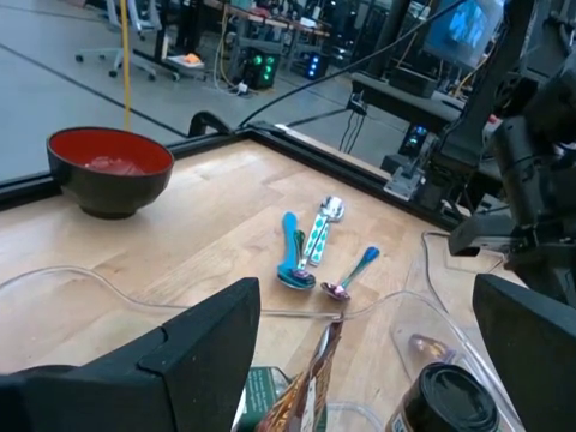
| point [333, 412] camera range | 294 millimeters |
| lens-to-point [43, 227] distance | 386 millimeters |
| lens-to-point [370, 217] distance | 617 millimeters |
